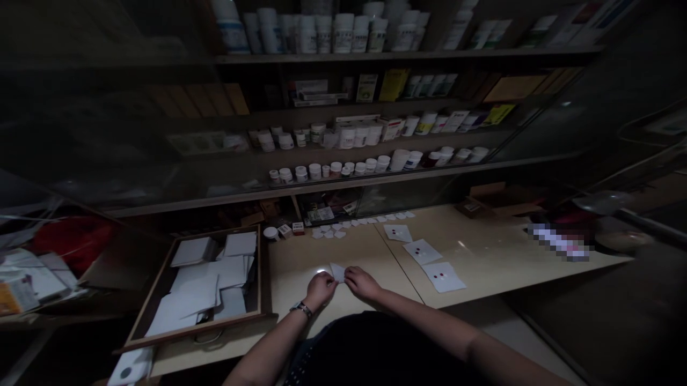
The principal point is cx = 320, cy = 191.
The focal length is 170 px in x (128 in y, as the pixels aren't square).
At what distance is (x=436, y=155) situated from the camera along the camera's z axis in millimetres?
549

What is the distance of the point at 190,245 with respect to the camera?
590mm

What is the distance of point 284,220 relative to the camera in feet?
2.521

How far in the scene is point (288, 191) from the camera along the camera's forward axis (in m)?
0.500

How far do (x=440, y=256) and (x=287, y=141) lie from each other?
742 millimetres

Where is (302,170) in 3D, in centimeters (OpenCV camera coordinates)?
(-5.1, -8.2, 49.5)

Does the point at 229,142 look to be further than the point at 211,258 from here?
No

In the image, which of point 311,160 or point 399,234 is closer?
point 311,160

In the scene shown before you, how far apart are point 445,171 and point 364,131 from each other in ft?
1.208

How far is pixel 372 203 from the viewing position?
0.780 metres

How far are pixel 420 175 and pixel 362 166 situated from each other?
211 millimetres

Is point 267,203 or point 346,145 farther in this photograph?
point 267,203

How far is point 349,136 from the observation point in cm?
44.7

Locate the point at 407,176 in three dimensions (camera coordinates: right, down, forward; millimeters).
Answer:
(289, -66, 557)

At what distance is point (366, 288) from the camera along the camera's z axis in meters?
0.481

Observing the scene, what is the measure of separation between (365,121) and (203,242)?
2.428 ft

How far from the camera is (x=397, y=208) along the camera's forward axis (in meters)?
0.789

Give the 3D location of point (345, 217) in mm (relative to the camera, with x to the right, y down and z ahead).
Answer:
(117, 156, 757)

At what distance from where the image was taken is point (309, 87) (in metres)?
0.488

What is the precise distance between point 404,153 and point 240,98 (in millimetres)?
475

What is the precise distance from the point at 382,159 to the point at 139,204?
87.9 cm
